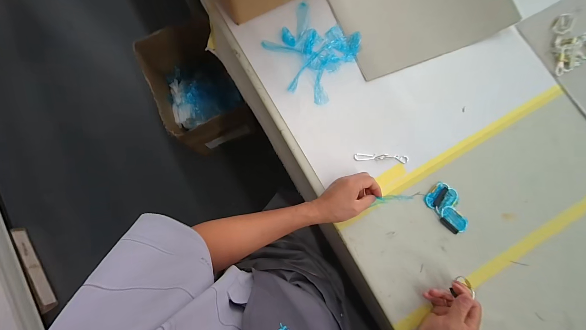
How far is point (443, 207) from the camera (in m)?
0.475
